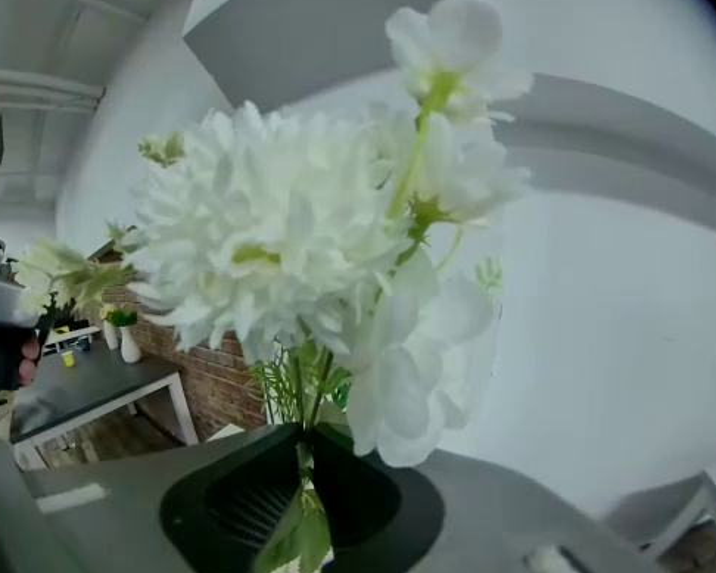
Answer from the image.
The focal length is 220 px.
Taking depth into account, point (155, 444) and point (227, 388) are 110.8 cm apart.
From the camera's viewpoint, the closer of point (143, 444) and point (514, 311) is point (514, 311).
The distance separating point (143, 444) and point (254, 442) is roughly 192.1 cm.
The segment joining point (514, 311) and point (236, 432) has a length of 66.0 cm.
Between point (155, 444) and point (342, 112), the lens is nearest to point (342, 112).
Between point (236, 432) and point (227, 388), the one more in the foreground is point (236, 432).
